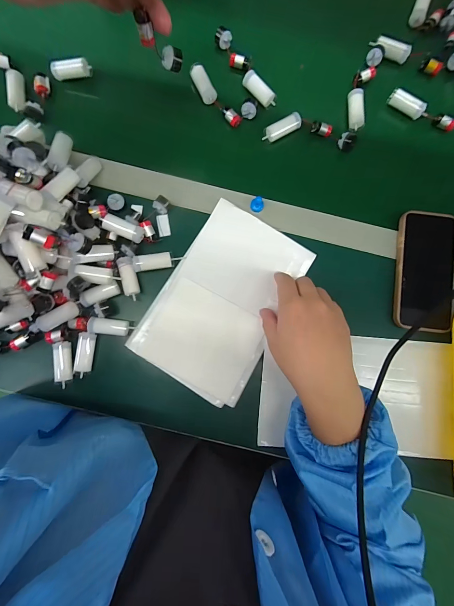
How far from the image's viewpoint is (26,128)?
32.0 cm

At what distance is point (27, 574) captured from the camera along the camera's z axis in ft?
0.448

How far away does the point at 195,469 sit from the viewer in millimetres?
295

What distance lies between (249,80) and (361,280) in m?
0.344

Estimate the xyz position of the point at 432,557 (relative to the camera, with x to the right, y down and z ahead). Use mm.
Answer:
(1315, 1633, 1784)

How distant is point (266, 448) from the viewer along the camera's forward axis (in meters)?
0.356

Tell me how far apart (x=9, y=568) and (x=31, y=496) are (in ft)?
0.125

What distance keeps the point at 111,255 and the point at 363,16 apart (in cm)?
56.7

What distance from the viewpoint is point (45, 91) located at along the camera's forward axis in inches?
15.67

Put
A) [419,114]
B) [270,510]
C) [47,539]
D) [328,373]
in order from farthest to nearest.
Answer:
[419,114] → [270,510] → [328,373] → [47,539]

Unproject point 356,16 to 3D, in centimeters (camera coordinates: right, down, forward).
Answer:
(21.6, -47.6, 46.2)

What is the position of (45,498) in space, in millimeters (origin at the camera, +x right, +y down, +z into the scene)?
(-111, 120, 170)

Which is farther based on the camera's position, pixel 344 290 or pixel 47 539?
pixel 344 290

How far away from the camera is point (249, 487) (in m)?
0.309

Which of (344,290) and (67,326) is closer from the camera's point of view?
(67,326)

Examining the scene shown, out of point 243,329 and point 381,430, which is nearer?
point 381,430

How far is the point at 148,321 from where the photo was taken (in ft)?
1.214

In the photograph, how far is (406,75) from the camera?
0.430 meters

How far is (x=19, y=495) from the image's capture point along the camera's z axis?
0.165 meters

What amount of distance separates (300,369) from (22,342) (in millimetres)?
345

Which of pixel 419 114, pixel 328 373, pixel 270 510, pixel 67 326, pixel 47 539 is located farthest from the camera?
pixel 419 114

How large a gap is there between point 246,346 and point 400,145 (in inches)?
16.13

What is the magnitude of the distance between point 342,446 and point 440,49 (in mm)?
585
